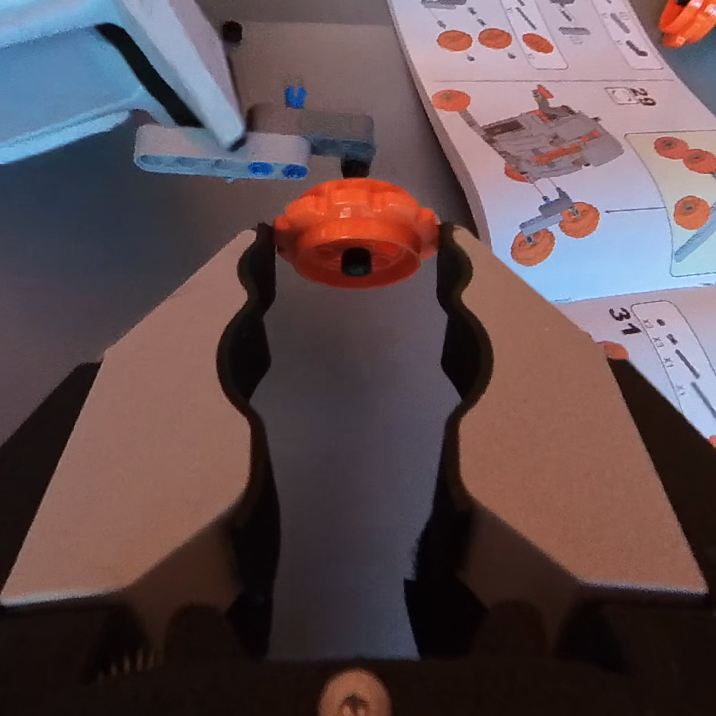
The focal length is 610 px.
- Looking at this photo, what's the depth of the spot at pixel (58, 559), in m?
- I'd say 0.069 meters.
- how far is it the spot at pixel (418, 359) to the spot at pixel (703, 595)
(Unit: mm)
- Estimated: 129 millimeters.
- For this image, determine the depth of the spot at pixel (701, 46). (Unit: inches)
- 10.9 inches.
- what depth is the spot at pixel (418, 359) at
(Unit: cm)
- Roughly 19.1 centimeters.
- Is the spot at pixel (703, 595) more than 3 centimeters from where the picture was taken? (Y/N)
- Y
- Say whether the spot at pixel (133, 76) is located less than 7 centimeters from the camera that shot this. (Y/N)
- N
